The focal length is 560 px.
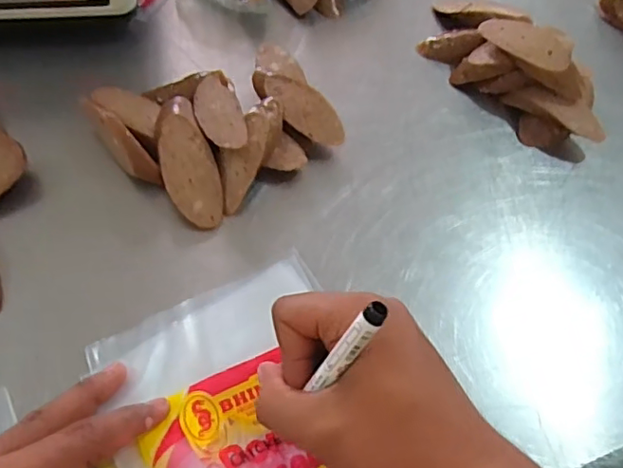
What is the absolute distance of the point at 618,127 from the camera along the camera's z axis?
1.608 feet

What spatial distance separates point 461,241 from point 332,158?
12.0 centimetres

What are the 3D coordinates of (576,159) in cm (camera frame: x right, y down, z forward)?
(22.7, -6.4, 48.3)

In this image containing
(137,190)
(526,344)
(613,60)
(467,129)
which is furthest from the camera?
(613,60)

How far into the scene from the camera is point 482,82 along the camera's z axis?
0.51 metres

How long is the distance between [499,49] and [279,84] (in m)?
0.20

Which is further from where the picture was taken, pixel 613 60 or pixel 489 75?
pixel 613 60

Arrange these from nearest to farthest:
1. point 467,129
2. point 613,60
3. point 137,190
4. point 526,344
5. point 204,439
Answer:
point 204,439 < point 526,344 < point 137,190 < point 467,129 < point 613,60

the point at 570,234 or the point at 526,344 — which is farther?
the point at 570,234

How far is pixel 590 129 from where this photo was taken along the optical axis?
46.3 cm

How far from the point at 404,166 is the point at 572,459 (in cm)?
23.8

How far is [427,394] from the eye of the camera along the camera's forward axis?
0.28 meters

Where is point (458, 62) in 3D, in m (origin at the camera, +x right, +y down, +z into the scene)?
(0.137, -0.160, 0.524)

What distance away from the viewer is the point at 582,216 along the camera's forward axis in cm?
44.8

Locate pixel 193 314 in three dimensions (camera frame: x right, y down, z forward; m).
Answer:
(-0.080, 0.055, 0.383)

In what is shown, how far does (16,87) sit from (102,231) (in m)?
0.17

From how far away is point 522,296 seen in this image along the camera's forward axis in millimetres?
406

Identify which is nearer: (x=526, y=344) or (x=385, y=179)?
(x=526, y=344)

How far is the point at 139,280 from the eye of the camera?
1.296 feet

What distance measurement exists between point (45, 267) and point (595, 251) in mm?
405

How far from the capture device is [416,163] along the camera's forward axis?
18.20 inches

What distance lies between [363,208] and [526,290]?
133 mm

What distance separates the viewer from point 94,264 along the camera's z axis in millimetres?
398
